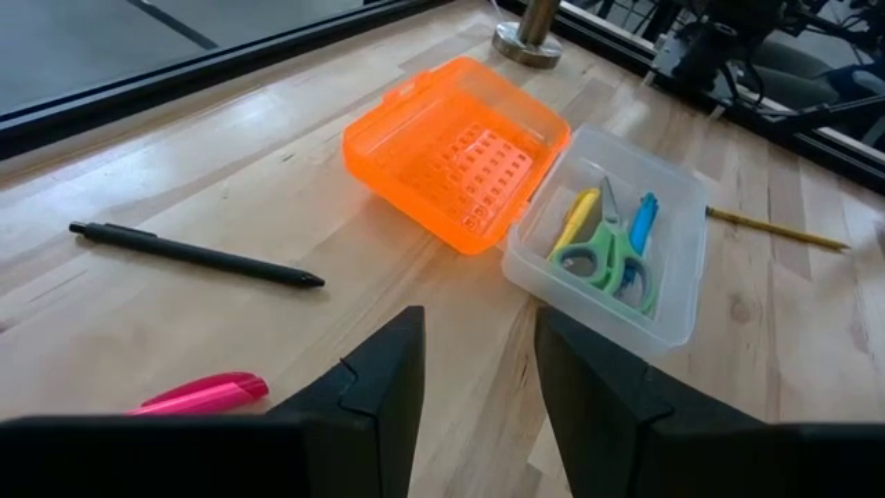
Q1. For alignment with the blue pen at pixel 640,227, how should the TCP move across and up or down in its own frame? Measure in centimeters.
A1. 15.4 right, then 5.4 down

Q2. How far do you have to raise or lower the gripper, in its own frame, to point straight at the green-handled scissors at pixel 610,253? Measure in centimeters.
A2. 6.1 down

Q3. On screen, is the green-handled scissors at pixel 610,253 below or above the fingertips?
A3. Above.

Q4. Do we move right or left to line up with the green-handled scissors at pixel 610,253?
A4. right

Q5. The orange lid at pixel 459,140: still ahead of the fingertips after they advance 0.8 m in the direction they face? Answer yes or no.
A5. No.

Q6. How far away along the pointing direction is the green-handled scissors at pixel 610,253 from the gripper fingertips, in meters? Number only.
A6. 0.221

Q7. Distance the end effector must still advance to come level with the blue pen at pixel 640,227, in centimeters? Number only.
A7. 26.7

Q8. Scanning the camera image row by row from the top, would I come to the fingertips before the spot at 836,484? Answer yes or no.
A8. Yes.

